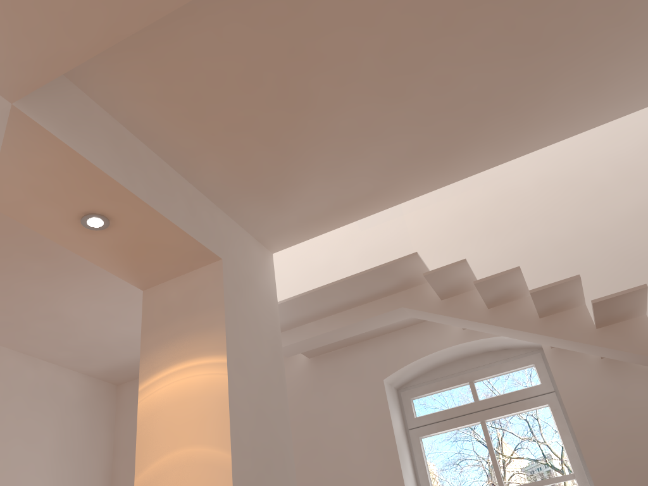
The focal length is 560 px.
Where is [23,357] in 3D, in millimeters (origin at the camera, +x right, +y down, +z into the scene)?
(-2734, 1040, 5109)

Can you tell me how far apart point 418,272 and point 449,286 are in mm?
254

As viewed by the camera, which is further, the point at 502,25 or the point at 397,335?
the point at 397,335

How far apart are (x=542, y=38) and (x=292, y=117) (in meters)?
1.39

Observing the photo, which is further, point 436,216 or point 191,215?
point 436,216

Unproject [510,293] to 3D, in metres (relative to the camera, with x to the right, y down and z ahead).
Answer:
(1.26, 0.34, 3.78)

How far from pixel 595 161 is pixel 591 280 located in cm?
111

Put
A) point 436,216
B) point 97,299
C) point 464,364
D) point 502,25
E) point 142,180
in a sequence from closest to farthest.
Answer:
point 502,25
point 142,180
point 97,299
point 464,364
point 436,216

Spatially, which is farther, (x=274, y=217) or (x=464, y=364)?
(x=464, y=364)

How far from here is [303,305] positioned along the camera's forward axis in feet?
14.0

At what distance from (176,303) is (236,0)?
1.86 metres

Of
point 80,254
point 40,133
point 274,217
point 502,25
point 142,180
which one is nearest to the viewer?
point 40,133

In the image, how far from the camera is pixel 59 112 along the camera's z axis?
2.60m

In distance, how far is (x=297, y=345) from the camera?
15.0ft

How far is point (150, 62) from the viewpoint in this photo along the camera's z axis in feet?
8.99

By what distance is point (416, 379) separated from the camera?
4992 millimetres

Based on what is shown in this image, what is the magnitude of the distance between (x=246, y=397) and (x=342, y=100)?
1.77 metres

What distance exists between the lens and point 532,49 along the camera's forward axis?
2.99m

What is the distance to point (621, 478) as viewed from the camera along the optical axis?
3718 mm

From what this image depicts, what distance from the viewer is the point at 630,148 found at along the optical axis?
4.72 m

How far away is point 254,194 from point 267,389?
4.10ft

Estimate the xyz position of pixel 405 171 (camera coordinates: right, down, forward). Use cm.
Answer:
(54, -47, 370)

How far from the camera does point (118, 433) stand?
5747 millimetres
